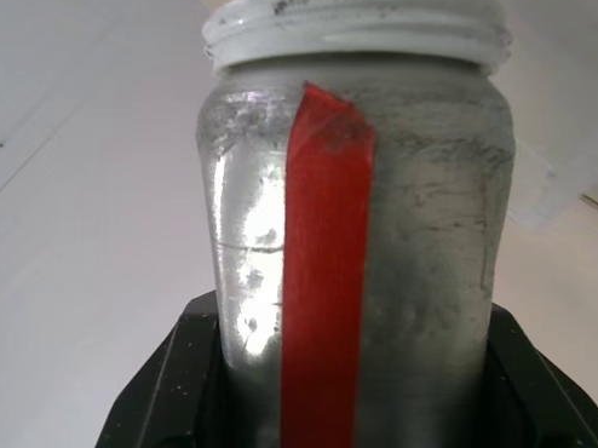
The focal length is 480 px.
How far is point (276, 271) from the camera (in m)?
0.060
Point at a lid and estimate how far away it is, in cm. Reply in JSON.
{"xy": [447, 19], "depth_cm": 5.6}
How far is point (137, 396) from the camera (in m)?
0.063
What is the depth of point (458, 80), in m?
0.059
